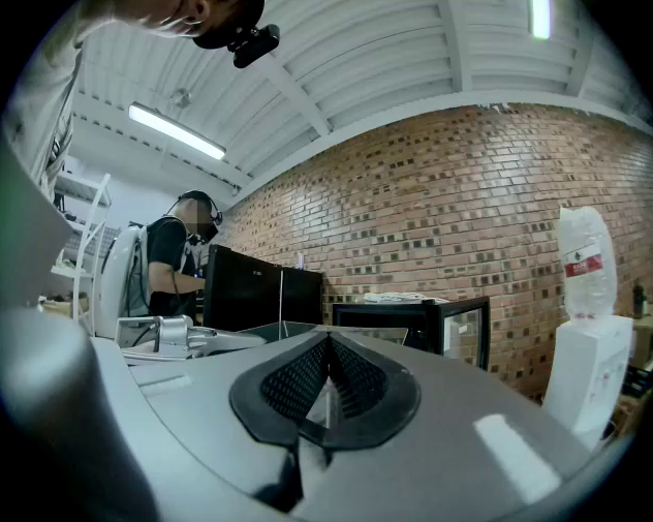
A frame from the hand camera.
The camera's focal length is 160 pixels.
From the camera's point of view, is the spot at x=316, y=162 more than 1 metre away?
yes
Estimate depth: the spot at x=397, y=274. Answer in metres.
0.865 metres
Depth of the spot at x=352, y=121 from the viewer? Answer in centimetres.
132.7 centimetres
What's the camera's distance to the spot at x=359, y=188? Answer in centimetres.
110.6 centimetres
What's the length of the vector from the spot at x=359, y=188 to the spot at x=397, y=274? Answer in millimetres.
695 millimetres
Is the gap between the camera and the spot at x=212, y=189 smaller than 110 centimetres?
no
